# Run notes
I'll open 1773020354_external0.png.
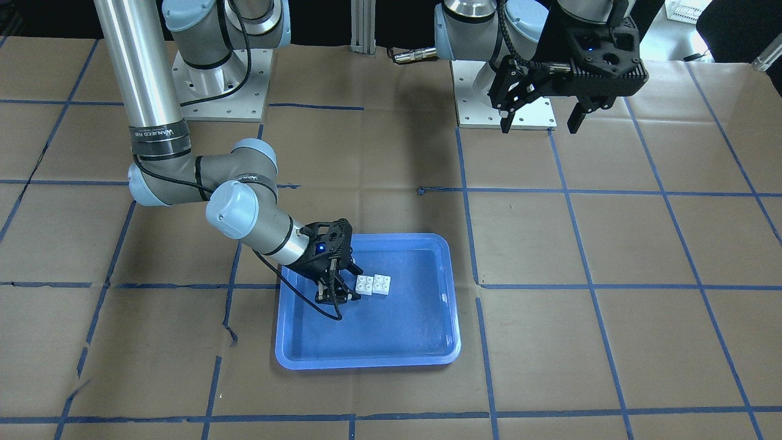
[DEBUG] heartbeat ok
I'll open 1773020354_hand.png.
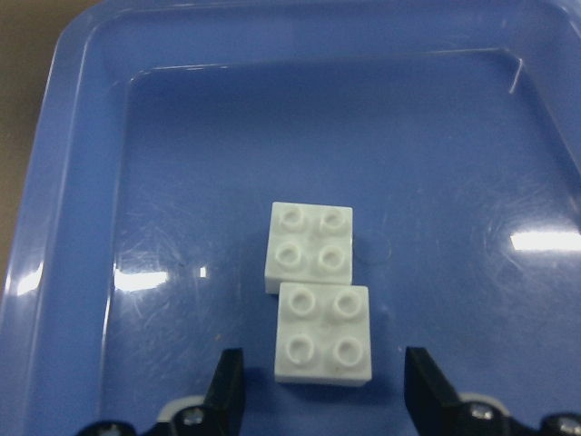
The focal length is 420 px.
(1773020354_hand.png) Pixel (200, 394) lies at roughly 15 cm from the camera.
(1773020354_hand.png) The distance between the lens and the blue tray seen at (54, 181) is 16 cm.
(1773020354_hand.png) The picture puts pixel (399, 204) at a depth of 19 cm.
